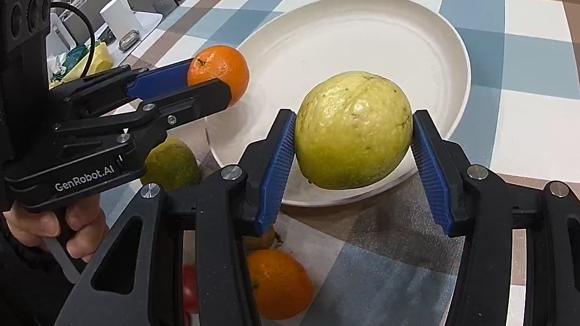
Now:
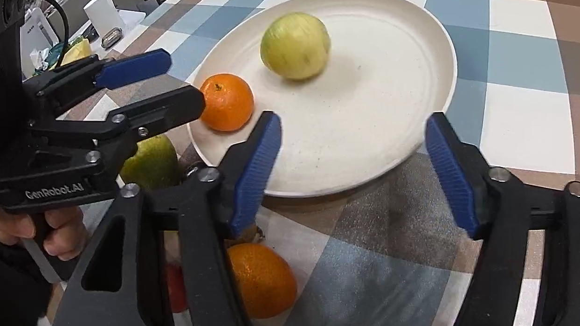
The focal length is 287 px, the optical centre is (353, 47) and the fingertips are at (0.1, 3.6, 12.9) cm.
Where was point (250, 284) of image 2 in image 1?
[268, 288]
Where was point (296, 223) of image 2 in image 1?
[313, 229]
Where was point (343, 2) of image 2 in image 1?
[359, 7]
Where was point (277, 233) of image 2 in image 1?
[295, 239]
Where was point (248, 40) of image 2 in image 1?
[265, 45]
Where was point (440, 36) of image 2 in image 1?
[454, 41]
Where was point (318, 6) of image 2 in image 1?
[334, 11]
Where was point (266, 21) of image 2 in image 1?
[283, 27]
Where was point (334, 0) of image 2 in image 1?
[350, 5]
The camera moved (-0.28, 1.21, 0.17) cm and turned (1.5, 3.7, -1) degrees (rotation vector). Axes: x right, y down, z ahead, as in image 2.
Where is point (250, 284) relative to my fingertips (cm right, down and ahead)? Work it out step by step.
Same point in image 1: (268, 288)
Lens distortion: too large to triangulate
Depth: about 9.0 cm
Right of the camera: about -4.6 cm
Down from the camera: about 10.7 cm
Offset = (right, down, depth) - fingertips = (-4.6, 10.7, 9.0) - (0.1, 3.6, 12.9) = (-4.7, 7.1, -3.9) cm
Between the fingers? no
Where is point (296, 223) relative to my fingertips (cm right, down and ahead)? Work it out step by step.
Same point in image 1: (313, 229)
Lens distortion: too large to triangulate
Depth: about 14.4 cm
Right of the camera: about -3.3 cm
Down from the camera: about 10.4 cm
Offset = (right, down, depth) - fingertips = (-3.3, 10.4, 14.4) - (0.1, 3.6, 12.9) = (-3.4, 6.8, 1.5) cm
Between the fingers? no
